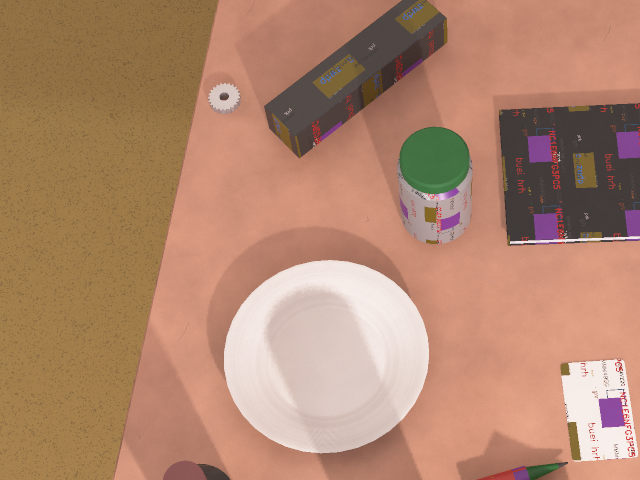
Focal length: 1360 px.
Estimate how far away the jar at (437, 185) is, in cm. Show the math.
Real span ≈ 6.1 cm
Edges: (398, 185), (471, 185)
Apparent span = 471 - 398 = 73 px
Depth = focal length · real span / apparent span = 1360 · 6.1 / 73 = 113.6 cm
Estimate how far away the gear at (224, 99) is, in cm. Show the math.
Real span ≈ 3.1 cm
Edges: (208, 99), (240, 99)
Apparent span = 240 - 208 = 32 px
Depth = focal length · real span / apparent span = 1360 · 3.1 / 32 = 131.8 cm
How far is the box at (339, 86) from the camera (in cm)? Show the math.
Real span ≈ 19.1 cm
Edges: (277, 135), (437, 10)
Apparent span = √((437 - 277)² + (135 - 10)²) = 203 px
Depth = focal length · real span / apparent span = 1360 · 19.1 / 203 = 128.0 cm
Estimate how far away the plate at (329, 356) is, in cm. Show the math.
Real span ≈ 17.4 cm
Edges: (224, 356), (428, 356)
Apparent span = 428 - 224 = 204 px
Depth = focal length · real span / apparent span = 1360 · 17.4 / 204 = 116.0 cm
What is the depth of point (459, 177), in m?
1.123
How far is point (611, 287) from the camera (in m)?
1.184
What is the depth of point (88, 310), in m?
2.051
